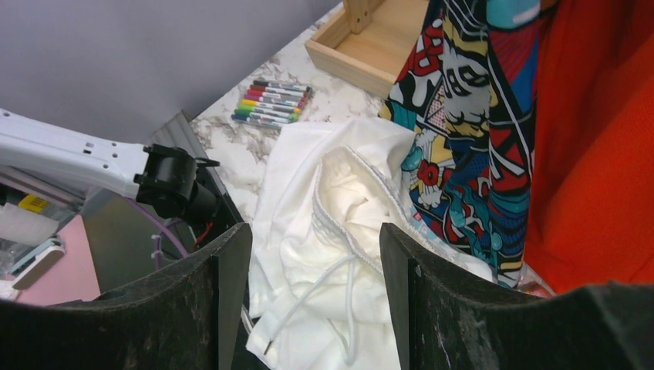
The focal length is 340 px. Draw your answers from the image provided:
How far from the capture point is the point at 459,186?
349 millimetres

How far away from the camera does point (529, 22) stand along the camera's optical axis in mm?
170

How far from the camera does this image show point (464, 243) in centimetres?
37.6

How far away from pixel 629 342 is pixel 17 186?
85.7 cm

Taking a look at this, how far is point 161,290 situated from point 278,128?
545mm

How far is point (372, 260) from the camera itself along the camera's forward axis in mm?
357

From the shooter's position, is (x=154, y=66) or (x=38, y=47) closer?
(x=38, y=47)

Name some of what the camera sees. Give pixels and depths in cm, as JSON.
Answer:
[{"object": "fabric", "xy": [323, 223], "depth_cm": 38.7}, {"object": "shallow wooden tray", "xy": [378, 38], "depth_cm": 62.4}]

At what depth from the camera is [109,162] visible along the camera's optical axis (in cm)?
42.2

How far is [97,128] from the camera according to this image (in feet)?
2.18

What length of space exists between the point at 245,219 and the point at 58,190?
0.44 meters

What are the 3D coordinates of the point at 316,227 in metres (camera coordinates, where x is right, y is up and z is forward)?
(-0.015, -0.050, 0.408)

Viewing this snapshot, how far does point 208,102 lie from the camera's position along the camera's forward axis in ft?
2.48

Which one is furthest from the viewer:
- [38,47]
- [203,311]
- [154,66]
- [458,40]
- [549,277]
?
[154,66]

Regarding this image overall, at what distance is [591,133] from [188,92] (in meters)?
0.71

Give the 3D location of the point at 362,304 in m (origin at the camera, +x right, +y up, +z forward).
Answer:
(0.037, -0.129, 0.367)

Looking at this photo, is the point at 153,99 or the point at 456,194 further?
the point at 153,99

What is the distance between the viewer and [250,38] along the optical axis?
712mm
